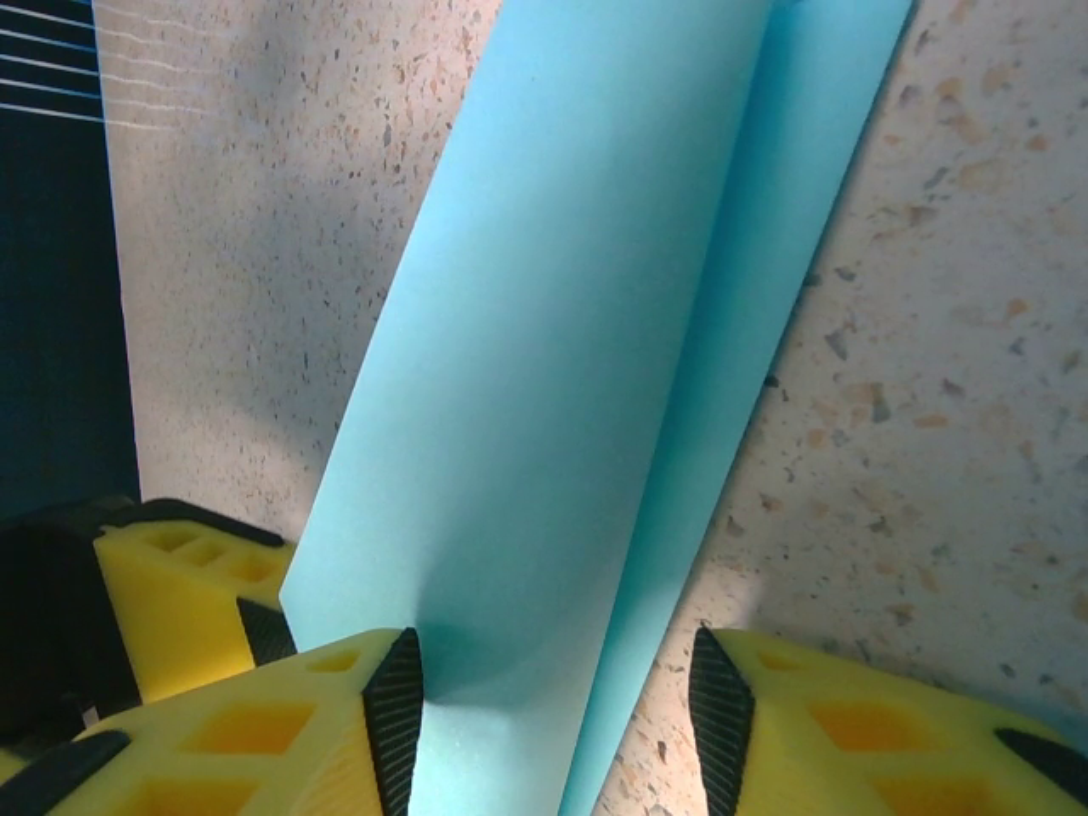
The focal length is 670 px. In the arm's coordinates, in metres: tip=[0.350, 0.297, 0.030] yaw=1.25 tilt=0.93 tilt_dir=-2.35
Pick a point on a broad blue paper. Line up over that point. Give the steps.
Broad blue paper: at (473, 517)
Where the gripper would land: (650, 624)
Error right in the image ≈ -0.018 m
Error up in the image ≈ 0.017 m
Image right, in the arm's axes = (cos(yaw), sin(yaw)) = (cos(1.25), sin(1.25)) = (0.315, 0.949)
Image up, in the arm's axes = (-sin(yaw), cos(yaw)) = (-0.949, 0.315)
Move = error right * image right + error up * image up = -0.018 * (0.315, 0.949) + 0.017 * (-0.949, 0.315) = (-0.022, -0.012) m
Goal = tip + move = (0.350, 0.297) + (-0.022, -0.012) = (0.328, 0.285) m
Distance to move = sqrt((-0.022)^2 + (-0.012)^2) = 0.025 m
Lined up before moving (within 0.02 m)? 0.025 >= 0.02, so no
